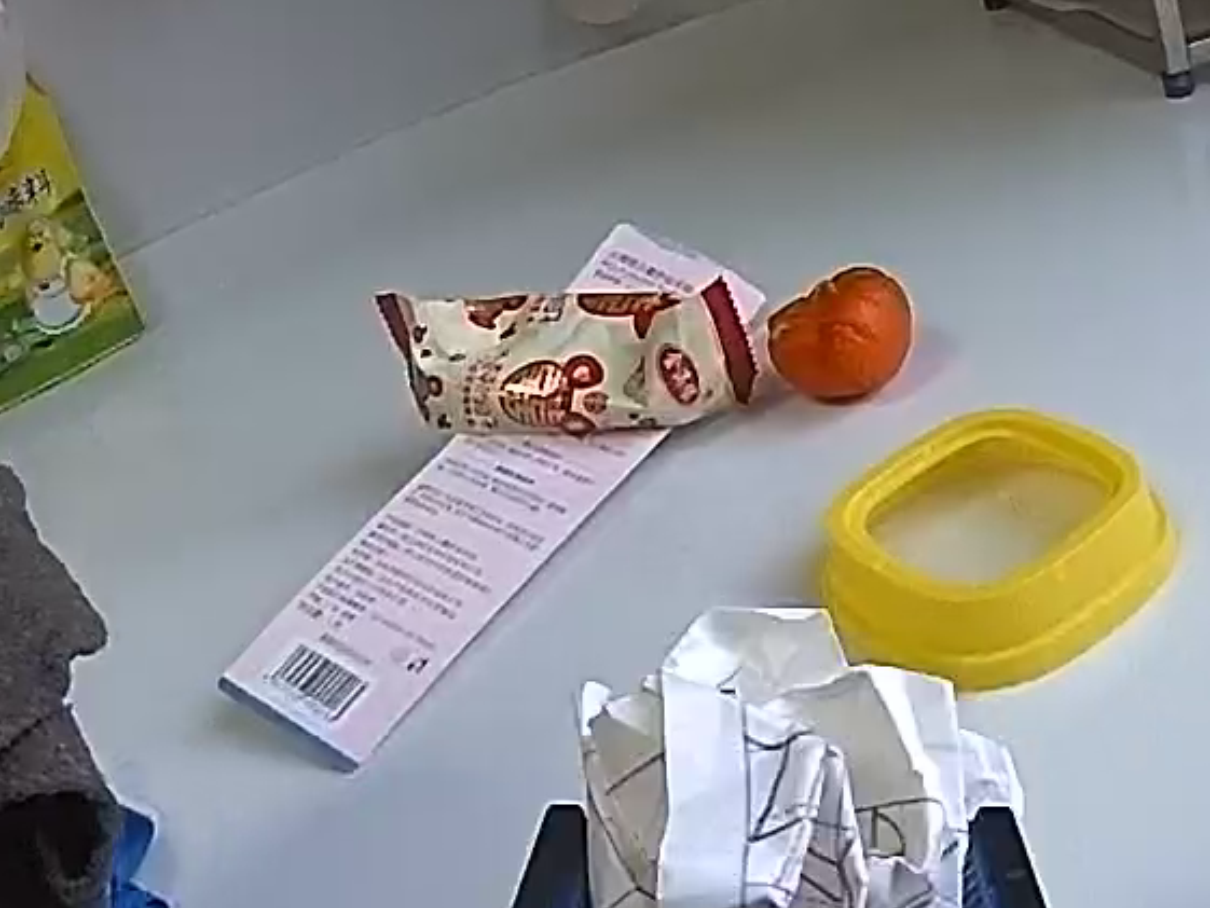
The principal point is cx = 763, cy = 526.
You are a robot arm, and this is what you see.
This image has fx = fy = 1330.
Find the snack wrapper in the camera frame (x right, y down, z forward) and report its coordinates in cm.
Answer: (-5.5, -5.1, 36.3)
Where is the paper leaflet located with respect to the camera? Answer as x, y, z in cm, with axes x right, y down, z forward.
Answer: (-7.8, 0.5, 33.6)
